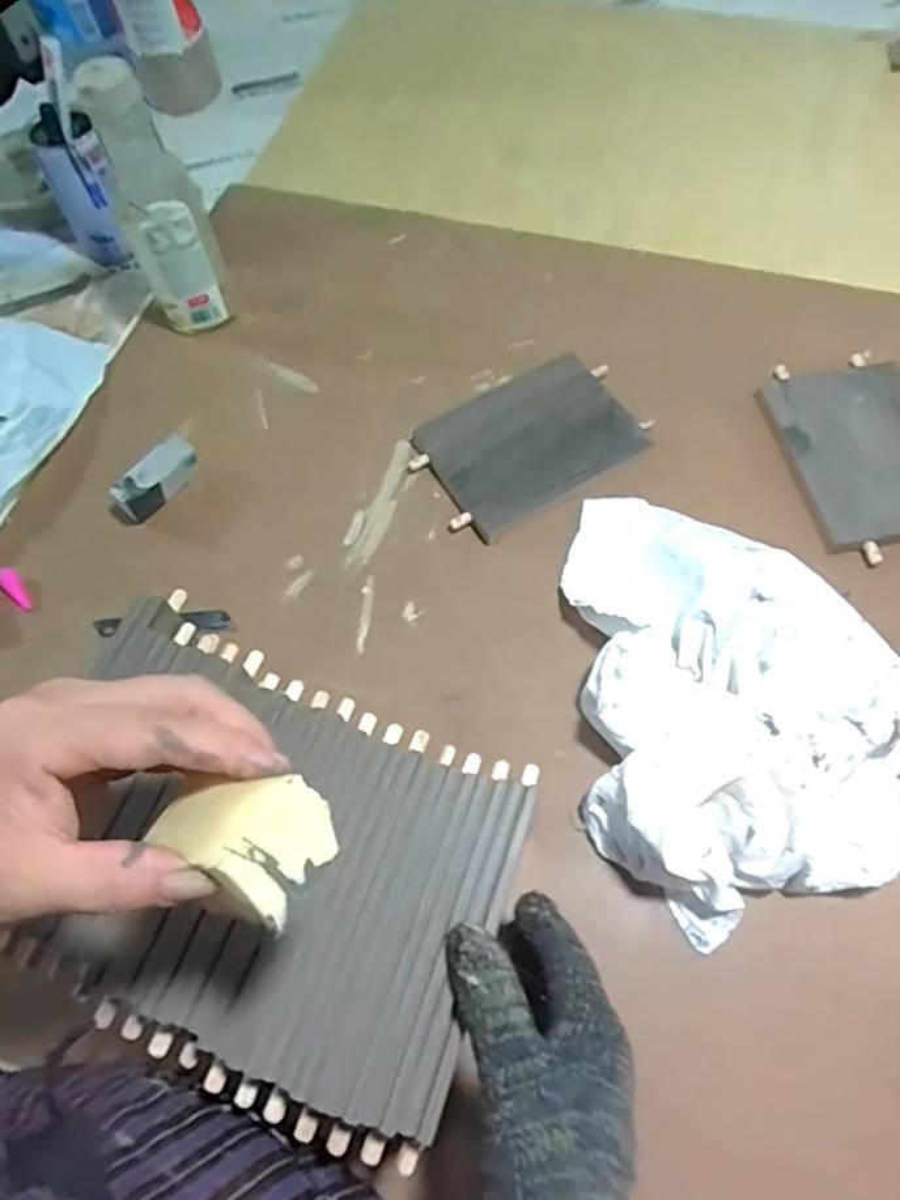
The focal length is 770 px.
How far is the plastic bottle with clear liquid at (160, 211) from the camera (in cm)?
59.9
